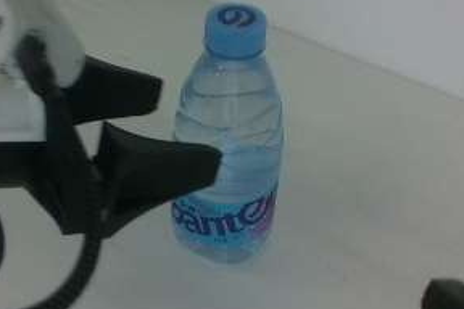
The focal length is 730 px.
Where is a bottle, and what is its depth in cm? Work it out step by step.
Location: (229, 111)
Edges: (174, 130), (282, 134)
Span in pixels = √((282 - 174)² + (134 - 130)²) = 108 px
True span ≈ 5.7 cm
Distance = focal length × true span / span in pixels = 730 × 5.7 / 108 = 38.5 cm
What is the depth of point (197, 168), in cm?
33.9
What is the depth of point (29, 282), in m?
0.45
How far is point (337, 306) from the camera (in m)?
0.44
